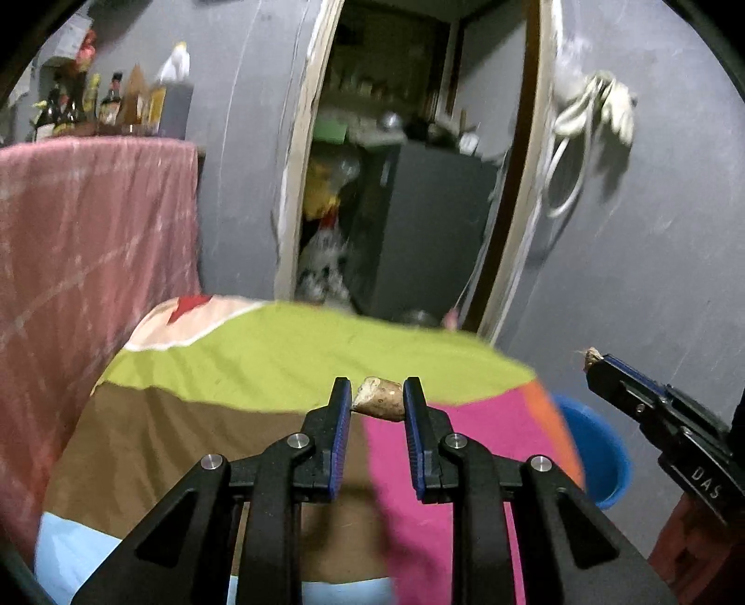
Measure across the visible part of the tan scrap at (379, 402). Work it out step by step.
Physical size ≈ 1.7 cm
Opposite edges: (376, 418), (386, 379)
Size in the image = √((386 - 376)² + (418 - 379)²) = 40 px
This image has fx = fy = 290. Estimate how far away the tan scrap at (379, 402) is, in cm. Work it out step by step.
Distance from the camera = focal length · physical size / size in the image = 290 · 1.7 / 40 = 12.3 cm
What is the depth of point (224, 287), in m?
0.679
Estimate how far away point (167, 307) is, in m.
0.311
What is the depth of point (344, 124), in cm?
147.8
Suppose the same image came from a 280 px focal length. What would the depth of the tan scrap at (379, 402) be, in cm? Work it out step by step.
Distance from the camera = focal length · physical size / size in the image = 280 · 1.7 / 40 = 11.9 cm
